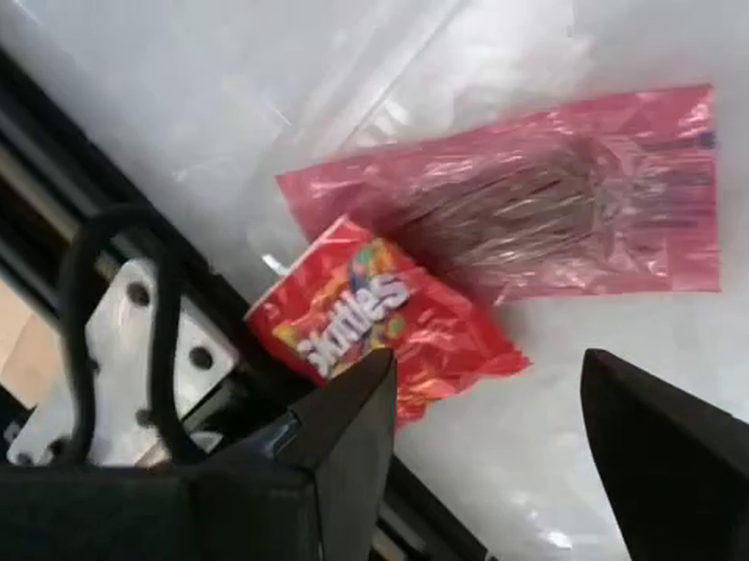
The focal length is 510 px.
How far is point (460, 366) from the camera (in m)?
0.148
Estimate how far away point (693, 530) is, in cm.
6.5
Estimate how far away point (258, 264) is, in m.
0.177
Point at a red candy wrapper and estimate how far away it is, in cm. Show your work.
Position in the image: (357, 302)
Opposite edges: (291, 269), (460, 391)
Size in pixels = sqrt((460 - 291)^2 + (391 - 269)^2) = 208 px
Real size ≈ 6.4 cm
Depth = focal length * real size / size in pixels = 510 * 6.4 / 208 = 15.7 cm
